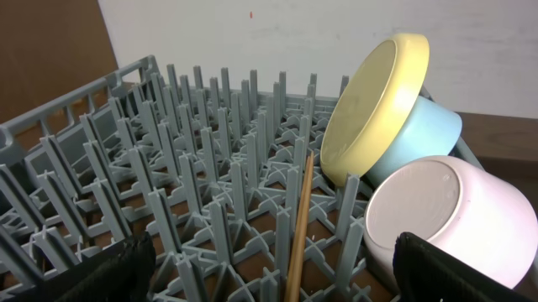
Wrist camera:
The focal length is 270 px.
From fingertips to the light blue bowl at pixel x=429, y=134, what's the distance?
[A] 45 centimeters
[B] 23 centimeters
B
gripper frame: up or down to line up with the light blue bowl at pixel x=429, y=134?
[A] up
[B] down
B
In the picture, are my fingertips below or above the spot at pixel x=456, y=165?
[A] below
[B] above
A
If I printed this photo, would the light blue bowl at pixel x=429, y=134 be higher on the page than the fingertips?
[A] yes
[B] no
A
